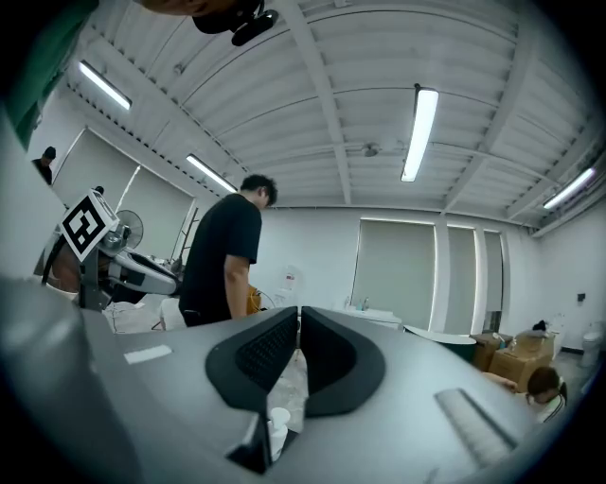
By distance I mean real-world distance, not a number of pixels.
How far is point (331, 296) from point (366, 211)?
1.789 meters

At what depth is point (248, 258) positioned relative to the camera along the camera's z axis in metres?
0.625

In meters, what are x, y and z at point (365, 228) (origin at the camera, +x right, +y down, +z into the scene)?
(1.299, -0.168, 2.654)

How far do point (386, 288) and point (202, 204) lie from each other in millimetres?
4920

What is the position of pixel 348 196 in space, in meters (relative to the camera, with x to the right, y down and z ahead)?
(0.877, -0.722, 2.418)

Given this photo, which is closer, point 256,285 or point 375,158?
point 375,158

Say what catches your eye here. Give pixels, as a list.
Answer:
- small white cap (277, 420)

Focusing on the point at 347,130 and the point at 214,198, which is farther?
the point at 214,198

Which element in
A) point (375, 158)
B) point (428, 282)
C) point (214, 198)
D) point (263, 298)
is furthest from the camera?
point (214, 198)

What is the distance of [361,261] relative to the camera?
2500mm

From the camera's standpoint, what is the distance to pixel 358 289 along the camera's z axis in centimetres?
236.1

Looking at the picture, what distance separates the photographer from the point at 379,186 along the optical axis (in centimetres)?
220.0

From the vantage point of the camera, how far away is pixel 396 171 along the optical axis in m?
1.780

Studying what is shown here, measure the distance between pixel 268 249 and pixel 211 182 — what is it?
90.71 inches

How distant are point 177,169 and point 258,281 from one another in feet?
11.296

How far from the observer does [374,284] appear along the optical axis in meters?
2.295

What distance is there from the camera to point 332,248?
2.732 m

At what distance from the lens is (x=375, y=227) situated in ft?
8.513
